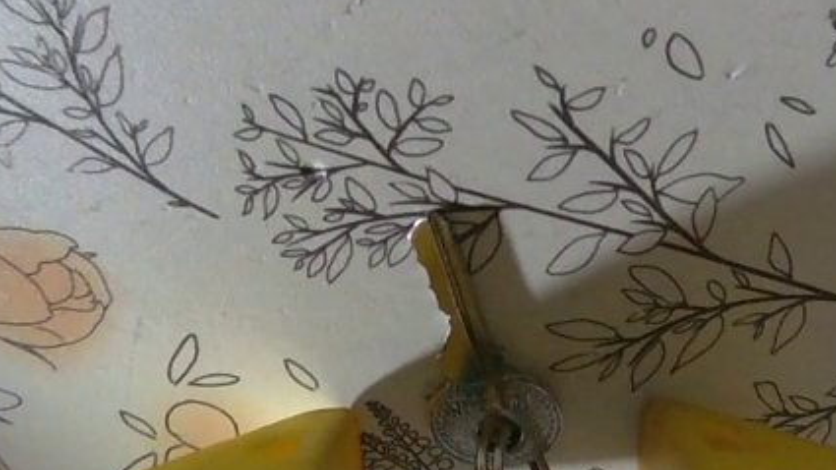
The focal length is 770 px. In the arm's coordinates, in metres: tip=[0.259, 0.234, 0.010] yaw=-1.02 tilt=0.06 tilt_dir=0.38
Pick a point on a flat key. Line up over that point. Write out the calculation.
Flat key: at (467, 356)
Where the gripper would land: (501, 441)
Gap right in the picture ≈ -0.004 m
Gap up in the picture ≈ 0.013 m
Picture right, in the arm's axes = (cos(yaw), sin(yaw)) = (cos(-1.02), sin(-1.02)) = (0.523, -0.852)
Picture up, in the arm's axes = (-sin(yaw), cos(yaw)) = (0.852, 0.523)
Move = gap right * picture right + gap up * picture up = -0.004 * (0.523, -0.852) + 0.013 * (0.852, 0.523) = (0.009, 0.010) m
Goal = tip + move = (0.259, 0.234) + (0.009, 0.010) = (0.268, 0.244) m
Length of the move = sqrt(0.009^2 + 0.010^2) = 0.013 m
Lined up before moving (within 0.02 m)? 0.013 < 0.02, so yes
